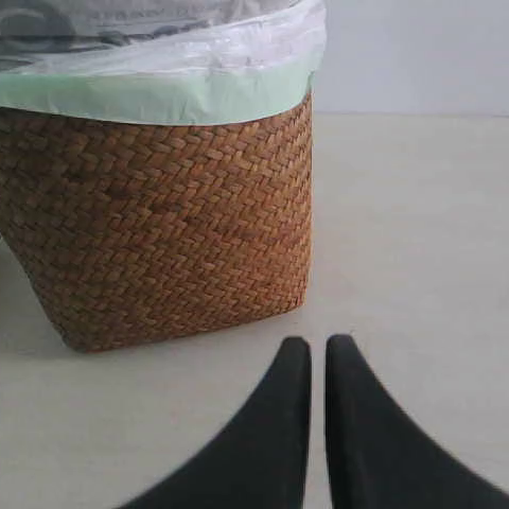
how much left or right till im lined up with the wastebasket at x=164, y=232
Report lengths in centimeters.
left: 8.3
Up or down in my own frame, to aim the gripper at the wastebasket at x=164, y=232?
down
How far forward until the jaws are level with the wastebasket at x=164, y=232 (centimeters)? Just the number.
16.3
